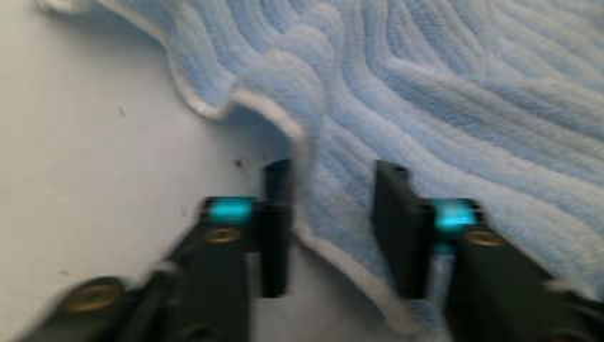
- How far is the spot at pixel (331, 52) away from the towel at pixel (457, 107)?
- approximately 2.3 in
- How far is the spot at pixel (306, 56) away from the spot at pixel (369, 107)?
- approximately 1.4 in
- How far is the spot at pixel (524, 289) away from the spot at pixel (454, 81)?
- approximately 4.2 in
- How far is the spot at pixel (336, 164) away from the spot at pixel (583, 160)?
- approximately 3.8 in
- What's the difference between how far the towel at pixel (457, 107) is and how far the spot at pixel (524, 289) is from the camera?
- approximately 3.0 in
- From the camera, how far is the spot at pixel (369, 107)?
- approximately 5.0 in
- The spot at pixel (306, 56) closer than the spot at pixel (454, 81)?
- yep
